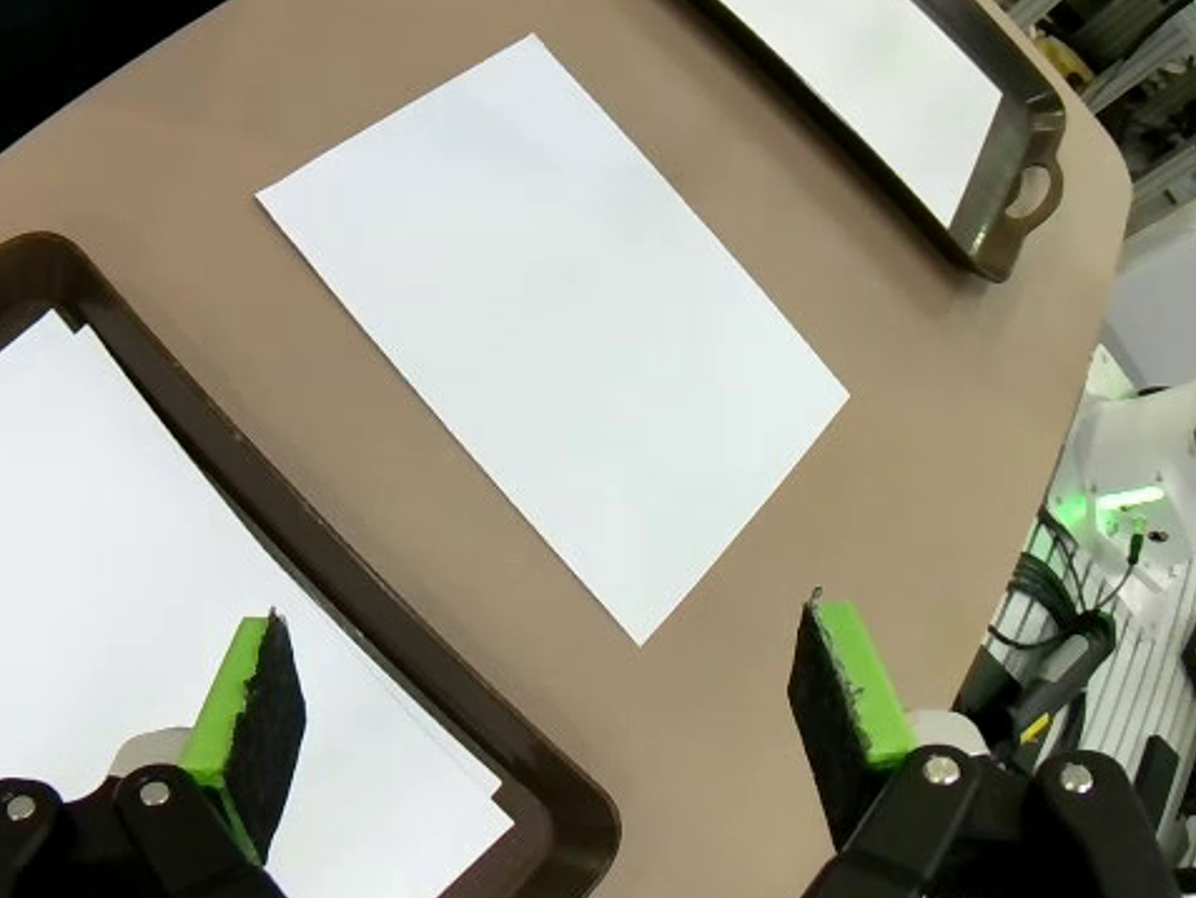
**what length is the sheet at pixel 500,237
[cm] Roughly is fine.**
About 29 cm

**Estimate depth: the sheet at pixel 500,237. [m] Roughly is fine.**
About 0.48 m

